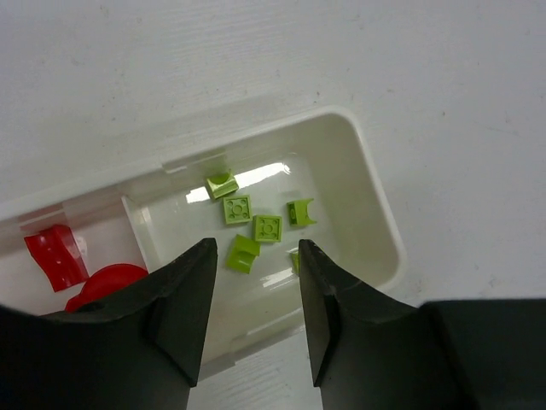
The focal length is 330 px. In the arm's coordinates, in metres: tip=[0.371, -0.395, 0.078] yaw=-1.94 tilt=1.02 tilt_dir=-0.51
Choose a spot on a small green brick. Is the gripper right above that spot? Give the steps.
Small green brick: at (237, 211)
Spot straight below the gripper: (246, 246)
Error right in the picture ~ -0.006 m
Error up in the picture ~ 0.020 m
Picture right, in the arm's axes = (cos(yaw), sin(yaw)) = (cos(-1.94), sin(-1.94)) = (-0.361, -0.933)
Picture up, in the arm's axes = (-sin(yaw), cos(yaw)) = (0.933, -0.361)
Move = error right * picture right + error up * picture up = -0.006 * (-0.361, -0.933) + 0.020 * (0.933, -0.361) = (0.021, -0.002) m
New position = tip + move = (0.371, -0.395) + (0.021, -0.002) = (0.392, -0.397) m
Length of the move = sqrt(0.021**2 + (-0.002)**2) = 0.021 m
Lined up (within 0.02 m)? 0.021 >= 0.02, so no
